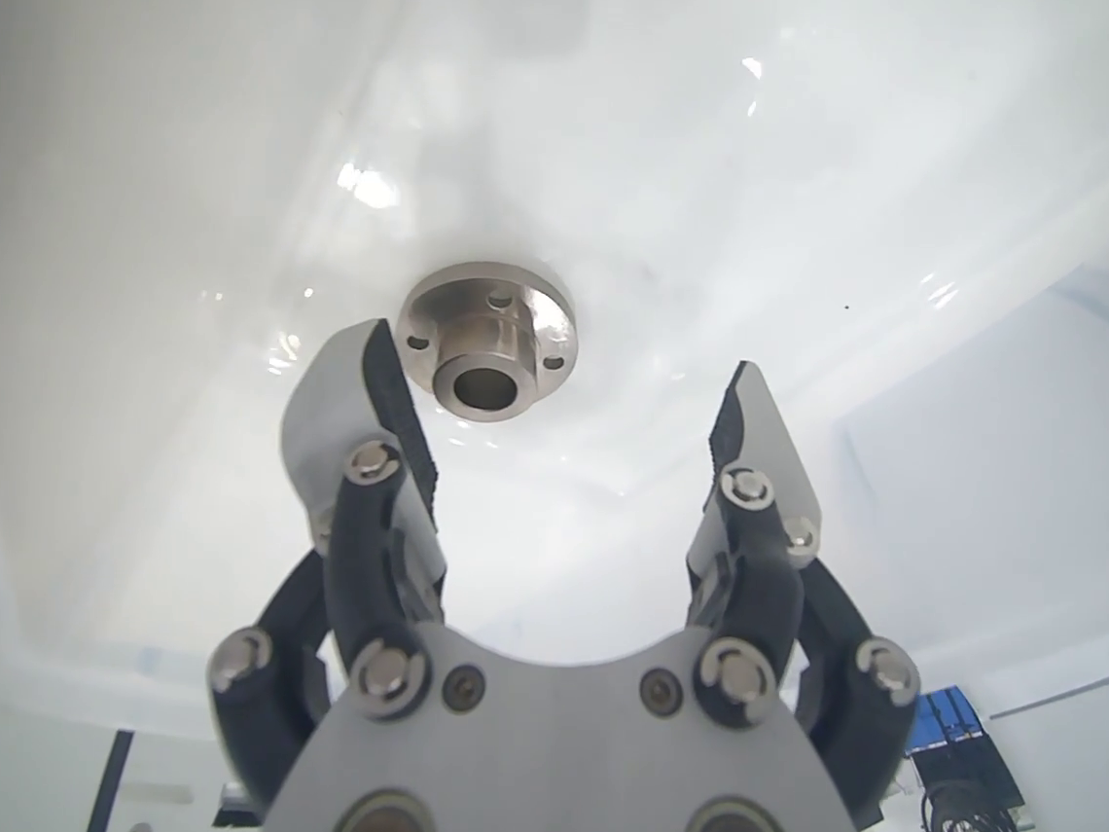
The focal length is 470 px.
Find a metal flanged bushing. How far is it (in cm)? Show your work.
Location: (483, 336)
Endpoints: (432, 391), (543, 280)
Size in the image = sqrt((543 - 432)^2 + (391 - 280)^2) = 157 px
Actual size: about 4.5 cm
Depth = focal length * actual size / size in the image = 470 * 4.5 / 157 = 13.5 cm
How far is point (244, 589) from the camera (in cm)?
28.1
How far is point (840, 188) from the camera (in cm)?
12.5
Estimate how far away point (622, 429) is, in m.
0.195
